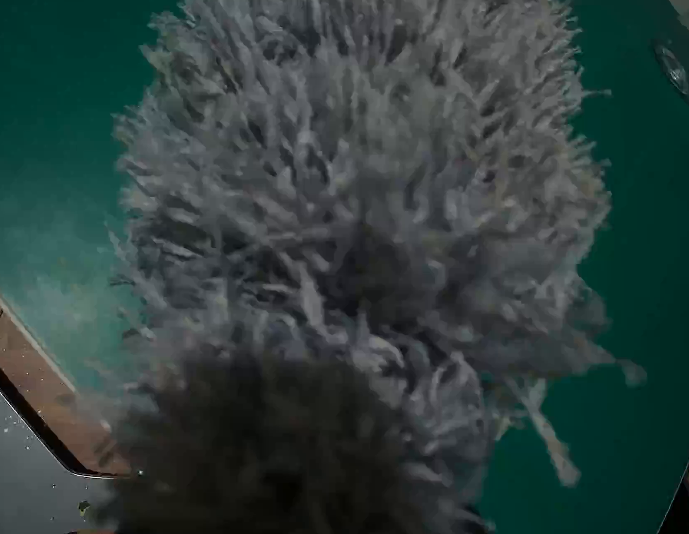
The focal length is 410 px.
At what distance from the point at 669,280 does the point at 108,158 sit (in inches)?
10.55

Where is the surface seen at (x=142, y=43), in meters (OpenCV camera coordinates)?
(-0.065, -0.075, 0.126)

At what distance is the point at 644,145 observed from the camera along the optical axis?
0.234 m

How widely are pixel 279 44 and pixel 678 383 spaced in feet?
0.794

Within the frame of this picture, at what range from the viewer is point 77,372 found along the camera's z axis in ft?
0.308

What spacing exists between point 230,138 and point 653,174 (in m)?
0.252

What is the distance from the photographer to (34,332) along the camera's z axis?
92 millimetres

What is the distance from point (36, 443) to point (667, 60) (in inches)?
37.72

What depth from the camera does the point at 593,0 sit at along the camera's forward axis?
0.267m

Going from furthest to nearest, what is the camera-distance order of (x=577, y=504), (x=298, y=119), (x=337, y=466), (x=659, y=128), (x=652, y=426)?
(x=659, y=128)
(x=652, y=426)
(x=577, y=504)
(x=298, y=119)
(x=337, y=466)

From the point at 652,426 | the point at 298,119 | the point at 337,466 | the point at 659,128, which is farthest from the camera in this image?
the point at 659,128

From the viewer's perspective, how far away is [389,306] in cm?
7.9

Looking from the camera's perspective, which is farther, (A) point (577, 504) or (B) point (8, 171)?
(A) point (577, 504)

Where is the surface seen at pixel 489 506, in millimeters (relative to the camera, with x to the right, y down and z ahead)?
(52, 82, 131)

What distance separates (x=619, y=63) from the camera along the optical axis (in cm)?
25.2

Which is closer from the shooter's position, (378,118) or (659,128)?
(378,118)

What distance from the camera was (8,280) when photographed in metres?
0.093

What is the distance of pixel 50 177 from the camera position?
0.341 feet

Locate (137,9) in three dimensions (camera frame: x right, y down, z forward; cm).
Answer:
(-6.9, -9.1, 12.8)

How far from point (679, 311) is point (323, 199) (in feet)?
0.753

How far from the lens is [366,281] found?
80mm

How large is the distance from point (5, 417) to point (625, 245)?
857 millimetres
